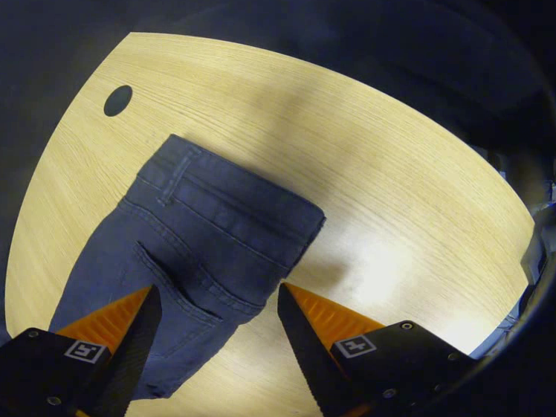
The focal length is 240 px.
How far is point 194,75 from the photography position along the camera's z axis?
229 millimetres

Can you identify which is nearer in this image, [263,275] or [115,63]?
[263,275]

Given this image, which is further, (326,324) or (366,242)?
(366,242)

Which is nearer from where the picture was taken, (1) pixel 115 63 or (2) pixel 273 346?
(2) pixel 273 346

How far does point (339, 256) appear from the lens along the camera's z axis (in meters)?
0.186

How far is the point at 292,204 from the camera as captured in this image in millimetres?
182

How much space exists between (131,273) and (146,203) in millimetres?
79

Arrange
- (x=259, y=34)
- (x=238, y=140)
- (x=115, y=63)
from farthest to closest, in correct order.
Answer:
1. (x=259, y=34)
2. (x=115, y=63)
3. (x=238, y=140)

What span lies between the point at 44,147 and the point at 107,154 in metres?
0.214

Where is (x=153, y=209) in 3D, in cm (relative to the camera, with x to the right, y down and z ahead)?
(-11.2, 0.2, 19.4)

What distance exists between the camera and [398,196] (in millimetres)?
183

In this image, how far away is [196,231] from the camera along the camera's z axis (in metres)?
0.187

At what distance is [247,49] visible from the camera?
8.79 inches

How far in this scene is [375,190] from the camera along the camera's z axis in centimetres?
18.7

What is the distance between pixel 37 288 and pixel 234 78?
0.504 metres

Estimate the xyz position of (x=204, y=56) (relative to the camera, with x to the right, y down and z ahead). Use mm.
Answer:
(-78, -215, 231)

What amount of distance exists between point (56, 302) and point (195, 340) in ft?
0.916

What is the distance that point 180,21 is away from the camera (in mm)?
328

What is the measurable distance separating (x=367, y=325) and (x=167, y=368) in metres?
0.197

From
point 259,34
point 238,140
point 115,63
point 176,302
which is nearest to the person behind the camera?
point 176,302

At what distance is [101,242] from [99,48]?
39.0 centimetres

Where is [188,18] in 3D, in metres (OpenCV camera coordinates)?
(-0.154, -0.468, 0.333)

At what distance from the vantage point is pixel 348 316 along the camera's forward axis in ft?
0.363
